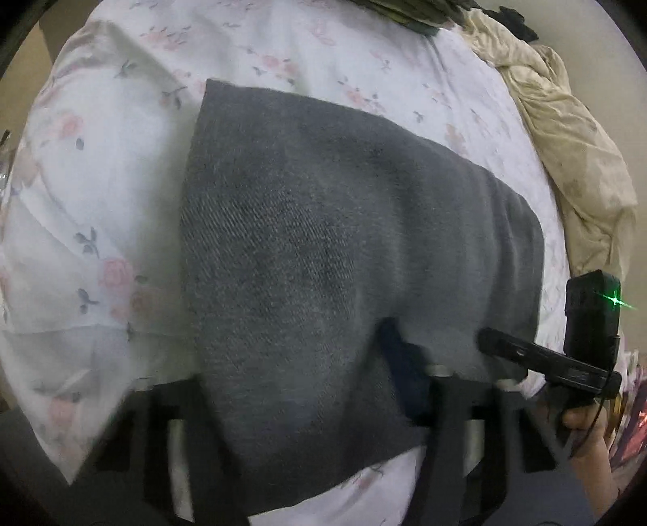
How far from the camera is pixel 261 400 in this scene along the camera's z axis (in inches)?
3.04

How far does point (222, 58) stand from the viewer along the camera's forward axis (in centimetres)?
12.8

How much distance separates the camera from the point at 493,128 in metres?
0.31

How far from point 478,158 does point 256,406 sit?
35.1 centimetres

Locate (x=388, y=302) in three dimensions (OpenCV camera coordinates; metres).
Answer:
(0.031, 0.020, 0.116)

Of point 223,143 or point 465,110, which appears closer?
point 223,143

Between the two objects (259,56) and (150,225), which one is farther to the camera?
(259,56)

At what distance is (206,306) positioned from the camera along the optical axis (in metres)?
0.07

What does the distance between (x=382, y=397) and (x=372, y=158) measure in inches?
4.78

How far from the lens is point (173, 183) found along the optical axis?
107 mm

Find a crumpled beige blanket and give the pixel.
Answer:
(566, 134)

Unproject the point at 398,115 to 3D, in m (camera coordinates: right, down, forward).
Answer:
(0.072, -0.141, 0.206)

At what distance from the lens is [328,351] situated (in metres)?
0.10

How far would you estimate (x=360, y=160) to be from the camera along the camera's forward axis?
0.11 meters

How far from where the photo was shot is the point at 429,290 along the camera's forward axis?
12.9 centimetres

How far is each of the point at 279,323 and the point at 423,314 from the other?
86 millimetres

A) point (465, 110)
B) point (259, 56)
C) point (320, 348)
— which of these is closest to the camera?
point (320, 348)

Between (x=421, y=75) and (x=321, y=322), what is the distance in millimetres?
339
